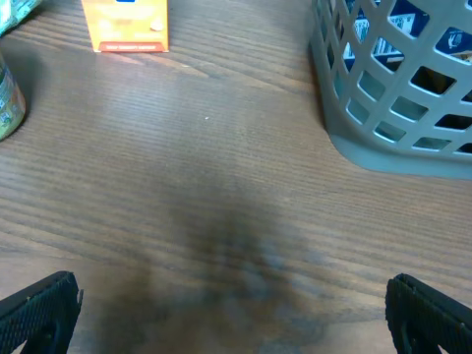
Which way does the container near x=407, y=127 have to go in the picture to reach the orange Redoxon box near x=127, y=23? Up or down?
Up.

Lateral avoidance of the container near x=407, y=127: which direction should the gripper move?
Left.

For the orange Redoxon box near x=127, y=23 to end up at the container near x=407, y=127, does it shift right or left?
Right.

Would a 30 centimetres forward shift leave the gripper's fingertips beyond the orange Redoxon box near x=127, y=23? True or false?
True.

